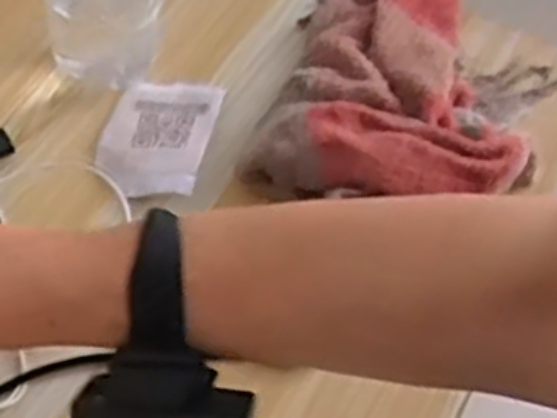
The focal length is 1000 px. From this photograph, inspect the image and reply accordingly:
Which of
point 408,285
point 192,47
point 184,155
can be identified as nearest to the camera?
point 408,285

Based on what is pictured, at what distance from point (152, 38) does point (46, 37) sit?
0.07 metres

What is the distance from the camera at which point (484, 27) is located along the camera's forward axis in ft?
2.06

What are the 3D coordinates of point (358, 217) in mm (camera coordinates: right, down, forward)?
(28, 3, 360)

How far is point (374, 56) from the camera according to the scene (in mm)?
574

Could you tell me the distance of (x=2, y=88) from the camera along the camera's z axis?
0.61m

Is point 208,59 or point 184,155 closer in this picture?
point 184,155

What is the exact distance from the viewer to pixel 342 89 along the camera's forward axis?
21.86 inches

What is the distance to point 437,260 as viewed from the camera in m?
0.34

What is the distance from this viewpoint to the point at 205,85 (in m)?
0.59

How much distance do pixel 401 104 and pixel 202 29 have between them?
0.15 m

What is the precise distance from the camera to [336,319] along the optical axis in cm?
35.9

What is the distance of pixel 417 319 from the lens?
0.35 meters

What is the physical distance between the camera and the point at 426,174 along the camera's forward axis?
19.77 inches

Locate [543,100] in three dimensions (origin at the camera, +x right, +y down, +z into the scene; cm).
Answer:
(15.5, -6.4, 60.4)

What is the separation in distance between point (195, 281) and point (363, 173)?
6.34 inches

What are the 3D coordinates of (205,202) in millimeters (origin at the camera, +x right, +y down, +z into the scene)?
(-40, -4, 541)

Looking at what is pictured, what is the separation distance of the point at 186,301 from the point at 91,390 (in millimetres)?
57

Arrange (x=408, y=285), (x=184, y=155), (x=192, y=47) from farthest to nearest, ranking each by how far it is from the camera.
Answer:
(x=192, y=47) > (x=184, y=155) > (x=408, y=285)

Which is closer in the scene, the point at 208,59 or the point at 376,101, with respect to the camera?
the point at 376,101

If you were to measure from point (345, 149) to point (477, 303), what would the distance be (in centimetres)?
17.2

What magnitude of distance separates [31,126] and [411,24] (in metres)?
0.23
